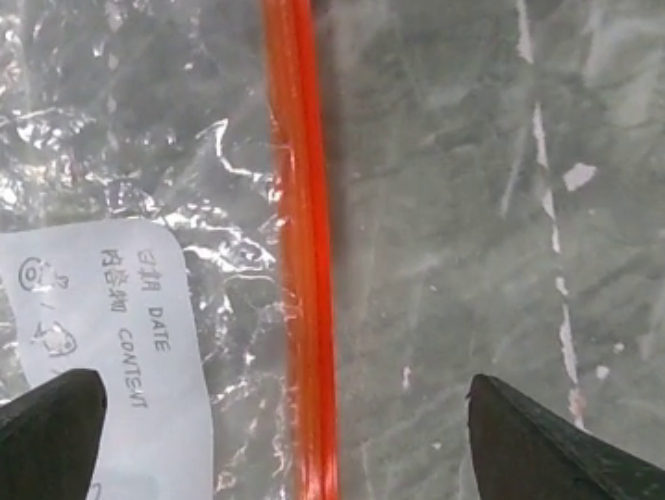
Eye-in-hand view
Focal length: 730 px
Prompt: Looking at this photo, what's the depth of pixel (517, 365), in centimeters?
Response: 21.4 cm.

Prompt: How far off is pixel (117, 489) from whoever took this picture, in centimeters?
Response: 21.6 cm.

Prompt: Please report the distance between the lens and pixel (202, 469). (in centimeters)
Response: 21.6 cm.

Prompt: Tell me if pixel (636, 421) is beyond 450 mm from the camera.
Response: No.

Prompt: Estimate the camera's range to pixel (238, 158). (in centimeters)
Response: 19.4 cm.

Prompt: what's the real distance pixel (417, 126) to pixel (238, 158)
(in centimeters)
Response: 4.8 cm.

